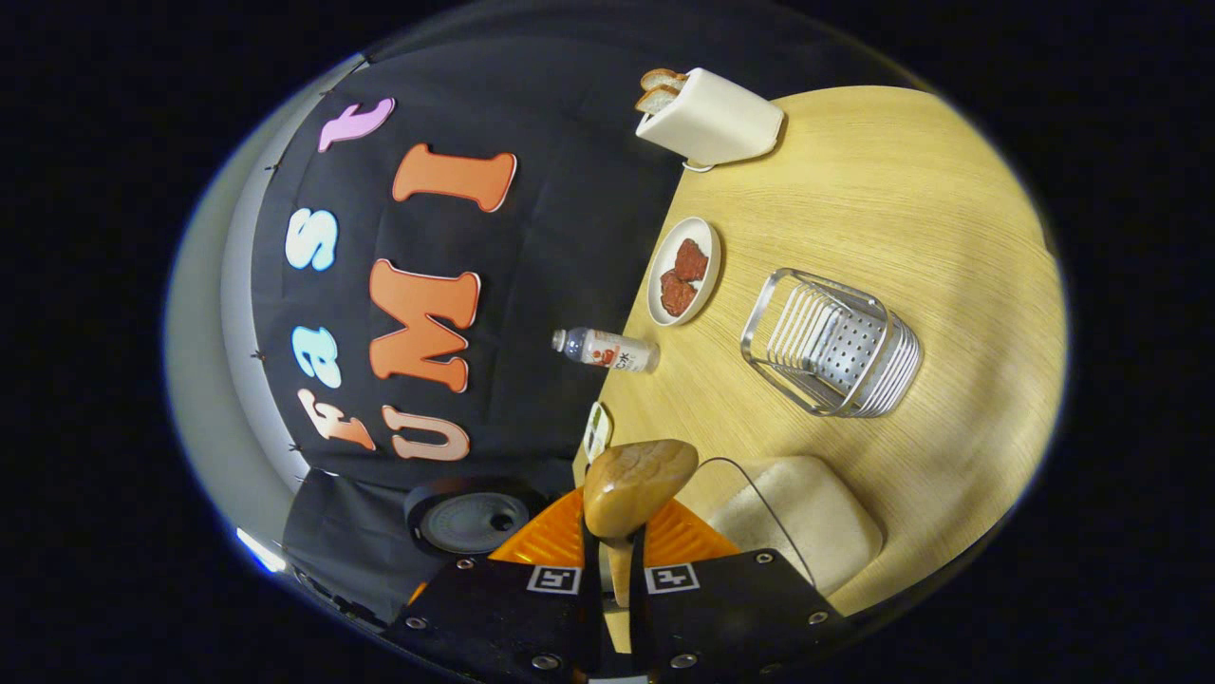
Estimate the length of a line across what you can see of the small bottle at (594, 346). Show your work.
Real span ≈ 17.9 cm
Opposite edges: (553, 338), (658, 360)
Span in the image = sqrt((658 - 553)^2 + (360 - 338)^2) = 107 px
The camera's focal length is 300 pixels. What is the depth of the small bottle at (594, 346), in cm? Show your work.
Depth = focal length * real span / span in the image = 300 * 17.9 / 107 = 50.2 cm
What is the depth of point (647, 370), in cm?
53.0
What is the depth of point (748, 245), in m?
0.332
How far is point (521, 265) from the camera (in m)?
0.615
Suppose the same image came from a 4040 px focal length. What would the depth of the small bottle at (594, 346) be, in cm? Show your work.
Depth = focal length * real span / span in the image = 4040 * 17.9 / 107 = 675.9 cm
